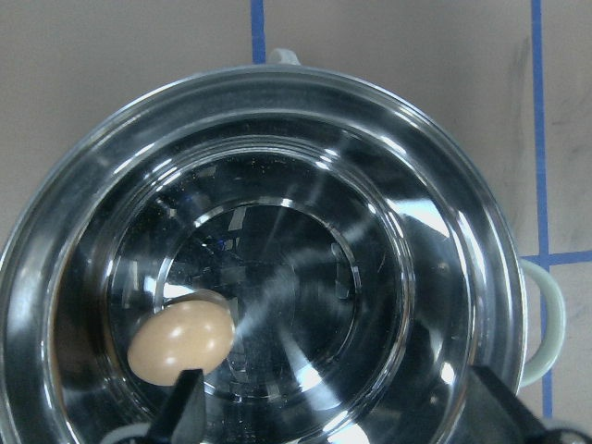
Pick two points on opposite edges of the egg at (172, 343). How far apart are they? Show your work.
Real size ≈ 6.5 cm
Edges: (127, 358), (233, 324)
Size in the image = √((233 - 127)² + (358 - 324)²) = 111 px
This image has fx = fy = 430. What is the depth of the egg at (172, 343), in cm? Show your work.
Depth = focal length · real size / size in the image = 430 · 6.5 / 111 = 25.2 cm
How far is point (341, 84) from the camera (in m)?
0.198
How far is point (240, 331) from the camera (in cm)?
28.7
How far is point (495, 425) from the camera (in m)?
0.123
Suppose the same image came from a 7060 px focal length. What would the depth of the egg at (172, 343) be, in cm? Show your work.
Depth = focal length · real size / size in the image = 7060 · 6.5 / 111 = 413.4 cm
